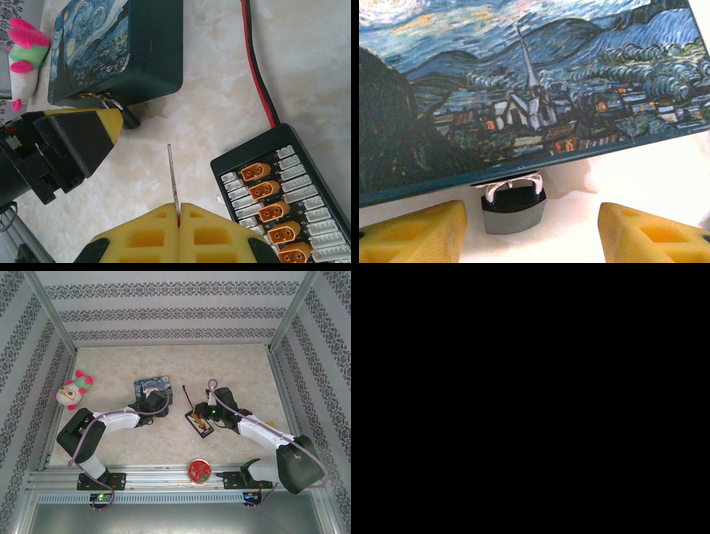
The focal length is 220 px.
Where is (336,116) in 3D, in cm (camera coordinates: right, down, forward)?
(10.8, -1.2, 14.2)

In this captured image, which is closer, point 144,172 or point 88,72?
point 88,72

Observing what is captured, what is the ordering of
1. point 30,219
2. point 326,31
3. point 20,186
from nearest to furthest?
point 326,31
point 20,186
point 30,219

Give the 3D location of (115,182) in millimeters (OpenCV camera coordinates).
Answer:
(-81, 66, 291)

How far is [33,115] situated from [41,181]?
8.5cm

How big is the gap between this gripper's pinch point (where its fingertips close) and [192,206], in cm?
1.2

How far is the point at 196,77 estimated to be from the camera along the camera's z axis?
222 mm

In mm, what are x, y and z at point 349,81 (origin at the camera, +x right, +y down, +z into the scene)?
(114, -34, 140)

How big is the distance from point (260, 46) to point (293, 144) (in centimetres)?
9.1

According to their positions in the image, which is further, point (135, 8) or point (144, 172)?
point (144, 172)

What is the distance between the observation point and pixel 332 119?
0.471 feet

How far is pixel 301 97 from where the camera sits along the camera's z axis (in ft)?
0.517

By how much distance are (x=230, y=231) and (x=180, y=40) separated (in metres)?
0.214

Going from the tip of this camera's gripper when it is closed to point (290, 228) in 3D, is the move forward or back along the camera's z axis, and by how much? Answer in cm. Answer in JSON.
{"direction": "forward", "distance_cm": 3.4}

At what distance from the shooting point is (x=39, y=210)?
0.450m

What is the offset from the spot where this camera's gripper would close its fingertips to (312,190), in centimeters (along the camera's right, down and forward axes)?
(8.3, -0.1, 3.8)

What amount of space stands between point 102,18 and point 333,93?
0.209 meters

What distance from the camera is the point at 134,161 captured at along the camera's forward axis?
0.887 feet

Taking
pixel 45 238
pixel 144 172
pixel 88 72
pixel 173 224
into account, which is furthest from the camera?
pixel 45 238

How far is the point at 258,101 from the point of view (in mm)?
178

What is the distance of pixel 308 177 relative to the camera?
13.3 centimetres

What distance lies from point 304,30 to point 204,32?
0.095 m

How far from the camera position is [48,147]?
0.554 feet

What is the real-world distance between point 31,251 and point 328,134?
56.5 centimetres

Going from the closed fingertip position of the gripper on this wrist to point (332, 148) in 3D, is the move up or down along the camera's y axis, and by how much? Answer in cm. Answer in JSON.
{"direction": "up", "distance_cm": 2.6}

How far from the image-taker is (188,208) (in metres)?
0.084

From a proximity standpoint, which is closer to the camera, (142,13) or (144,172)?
(142,13)
